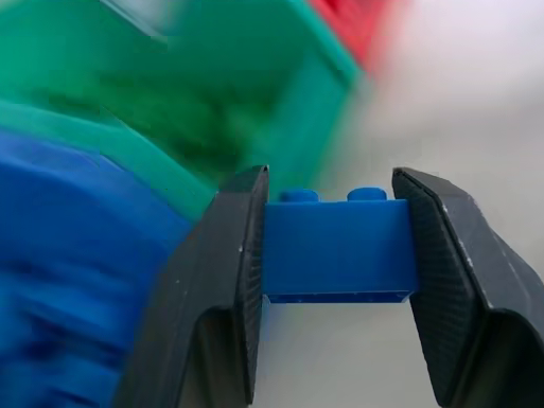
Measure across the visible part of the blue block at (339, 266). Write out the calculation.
Real size ≈ 2.2 cm
Opposite edges: (338, 203), (340, 302)
Apparent size = sqrt((340 - 338)^2 + (302 - 203)^2) = 99 px
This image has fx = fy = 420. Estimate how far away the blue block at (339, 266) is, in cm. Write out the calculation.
Distance from the camera = focal length * real size / apparent size = 420 * 2.2 / 99 = 9.3 cm
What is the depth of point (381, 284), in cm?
8.4
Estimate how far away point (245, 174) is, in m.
0.095
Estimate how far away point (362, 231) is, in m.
0.089
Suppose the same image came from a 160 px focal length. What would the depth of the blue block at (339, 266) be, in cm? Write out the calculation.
Distance from the camera = focal length * real size / apparent size = 160 * 2.2 / 99 = 3.6 cm
